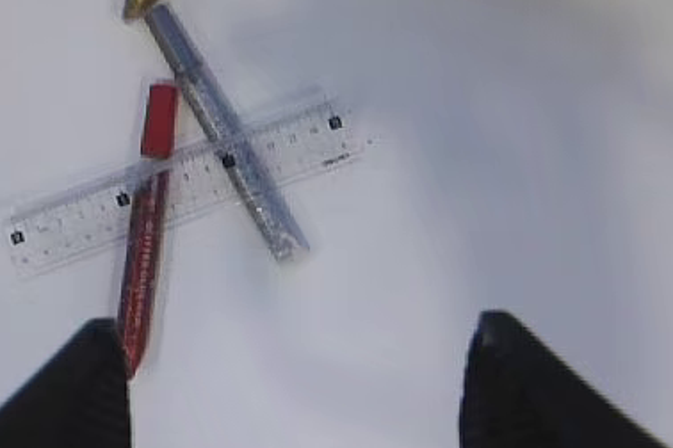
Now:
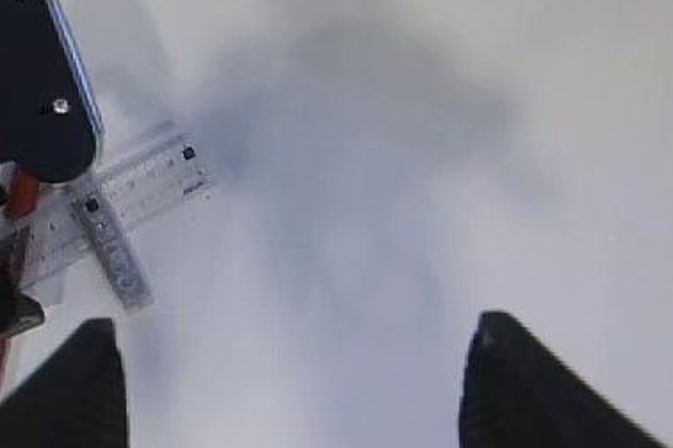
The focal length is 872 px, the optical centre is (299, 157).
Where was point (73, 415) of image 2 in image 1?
on the gripper
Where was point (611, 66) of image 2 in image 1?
out of view
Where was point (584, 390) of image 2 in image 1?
on the gripper
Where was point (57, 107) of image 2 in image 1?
moved
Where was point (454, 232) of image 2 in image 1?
[645, 180]
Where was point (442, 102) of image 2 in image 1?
[634, 34]
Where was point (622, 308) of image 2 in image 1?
out of view
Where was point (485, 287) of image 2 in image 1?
out of view
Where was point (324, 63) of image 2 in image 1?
out of view
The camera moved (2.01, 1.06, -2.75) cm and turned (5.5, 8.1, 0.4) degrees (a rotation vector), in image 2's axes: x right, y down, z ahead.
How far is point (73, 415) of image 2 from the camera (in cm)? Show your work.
In image 1: it moves with the camera, so can't triangulate
Depth by eye ≈ 9.2 cm
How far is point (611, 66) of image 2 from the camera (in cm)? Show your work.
In image 1: out of view, so can't triangulate
Depth by eye ≈ 44.0 cm
